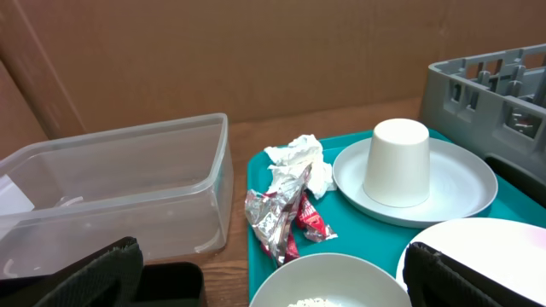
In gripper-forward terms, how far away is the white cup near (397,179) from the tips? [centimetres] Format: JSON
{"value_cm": 19}
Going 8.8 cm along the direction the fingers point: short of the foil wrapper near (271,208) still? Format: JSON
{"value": true}
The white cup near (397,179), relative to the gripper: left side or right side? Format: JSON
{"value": "right"}
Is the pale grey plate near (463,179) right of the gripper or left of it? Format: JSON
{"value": "right"}
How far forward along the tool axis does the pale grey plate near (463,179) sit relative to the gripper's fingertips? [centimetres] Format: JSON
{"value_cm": 23}
